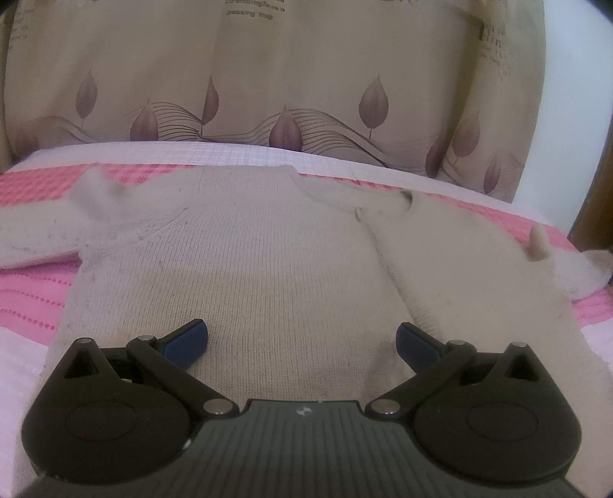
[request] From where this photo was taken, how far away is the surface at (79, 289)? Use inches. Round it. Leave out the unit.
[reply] 6
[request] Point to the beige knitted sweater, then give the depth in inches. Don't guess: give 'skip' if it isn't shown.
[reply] (268, 268), 7 inches
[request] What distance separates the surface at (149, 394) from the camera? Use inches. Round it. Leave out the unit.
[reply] 2
